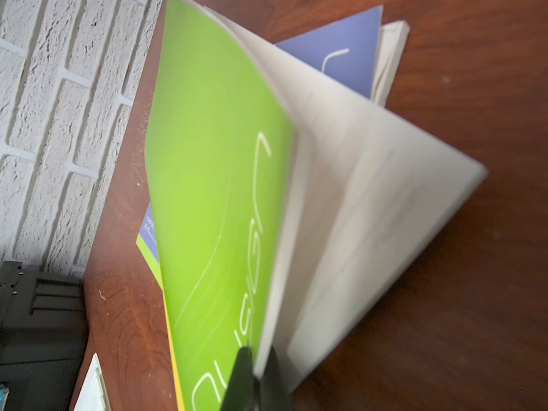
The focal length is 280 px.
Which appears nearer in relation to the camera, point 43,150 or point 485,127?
point 485,127

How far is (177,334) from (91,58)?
0.515 meters

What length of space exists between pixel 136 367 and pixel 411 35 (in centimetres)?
26.6

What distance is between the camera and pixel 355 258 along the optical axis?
8.9cm

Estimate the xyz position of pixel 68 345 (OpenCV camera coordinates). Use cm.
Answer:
(-25.6, 16.2, 33.6)

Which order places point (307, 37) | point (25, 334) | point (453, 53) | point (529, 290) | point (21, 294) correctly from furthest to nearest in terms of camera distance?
point (21, 294), point (25, 334), point (307, 37), point (453, 53), point (529, 290)

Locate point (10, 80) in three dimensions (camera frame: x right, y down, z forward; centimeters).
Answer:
(-42.3, -18.9, 41.7)

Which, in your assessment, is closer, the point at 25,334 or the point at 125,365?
the point at 125,365

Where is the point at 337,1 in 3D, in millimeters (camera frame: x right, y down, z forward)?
(29, -88, 127)

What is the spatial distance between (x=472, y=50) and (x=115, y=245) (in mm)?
412

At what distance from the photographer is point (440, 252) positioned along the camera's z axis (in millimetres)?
76

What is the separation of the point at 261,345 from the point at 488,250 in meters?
0.064

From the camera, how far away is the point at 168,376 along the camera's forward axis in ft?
0.579

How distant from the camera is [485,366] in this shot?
2.57 inches

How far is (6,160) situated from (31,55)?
0.548 feet

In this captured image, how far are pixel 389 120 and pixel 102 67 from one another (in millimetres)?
566

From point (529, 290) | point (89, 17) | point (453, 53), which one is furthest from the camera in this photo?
point (89, 17)

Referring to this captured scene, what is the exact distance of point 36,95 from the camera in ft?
1.440

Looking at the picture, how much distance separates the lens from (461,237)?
0.073 m

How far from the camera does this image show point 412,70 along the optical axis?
0.092 metres

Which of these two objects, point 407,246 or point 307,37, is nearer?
point 407,246

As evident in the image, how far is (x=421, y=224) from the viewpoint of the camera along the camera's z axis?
0.078m

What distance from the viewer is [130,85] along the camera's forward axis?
512mm
